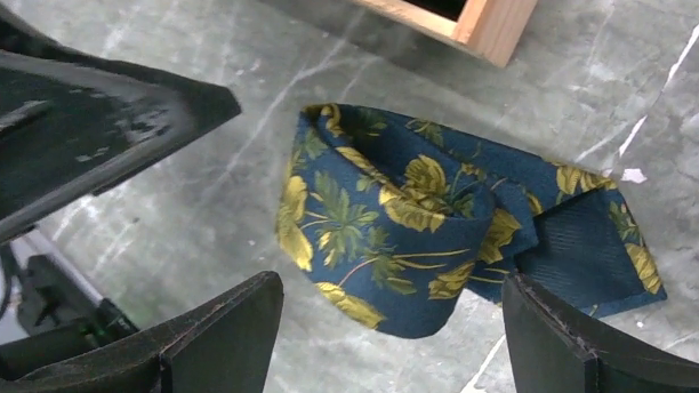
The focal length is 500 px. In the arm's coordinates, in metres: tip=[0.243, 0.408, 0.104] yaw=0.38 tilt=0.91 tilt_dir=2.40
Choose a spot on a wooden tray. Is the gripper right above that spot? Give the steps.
Wooden tray: at (483, 34)
Spot straight below the gripper: (431, 270)
Offset right in the image: about 0.011 m
Offset up in the image: about 0.084 m
Image right, in the arm's axes = (cos(yaw), sin(yaw)) = (cos(0.38), sin(0.38)) = (0.929, 0.371)
Image up, in the arm's axes = (-sin(yaw), cos(yaw)) = (-0.371, 0.929)
Move = offset right * image right + offset up * image up = 0.011 * (0.929, 0.371) + 0.084 * (-0.371, 0.929) = (-0.021, 0.082) m
Target = tip + move = (0.243, 0.408) + (-0.021, 0.082) = (0.222, 0.490) m
Length of the move = sqrt((-0.021)^2 + 0.082^2) = 0.085 m
Lined up (within 0.02 m)? 0.085 >= 0.02, so no
